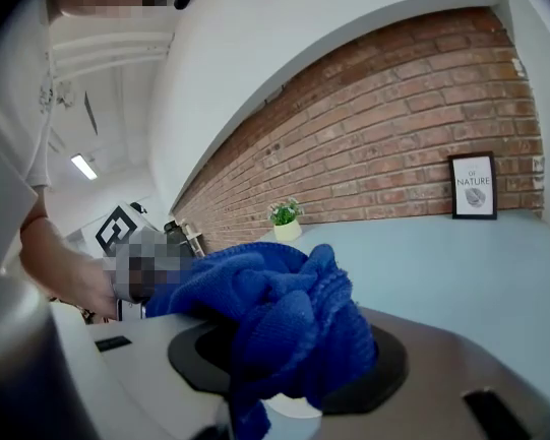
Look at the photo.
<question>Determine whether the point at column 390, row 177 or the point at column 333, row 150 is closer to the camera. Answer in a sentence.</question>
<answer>The point at column 390, row 177 is nearer the lens.</answer>
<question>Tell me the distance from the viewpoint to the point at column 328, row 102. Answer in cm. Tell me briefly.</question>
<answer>49.1 cm.</answer>
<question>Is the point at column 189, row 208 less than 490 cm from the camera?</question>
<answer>yes</answer>
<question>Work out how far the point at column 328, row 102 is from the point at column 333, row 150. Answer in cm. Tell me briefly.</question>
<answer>Around 19.6 cm, point to point.</answer>
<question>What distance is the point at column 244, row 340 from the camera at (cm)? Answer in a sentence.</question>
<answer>It's 6.9 cm away.</answer>
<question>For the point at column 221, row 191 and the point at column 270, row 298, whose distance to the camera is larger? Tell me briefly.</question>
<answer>the point at column 221, row 191</answer>
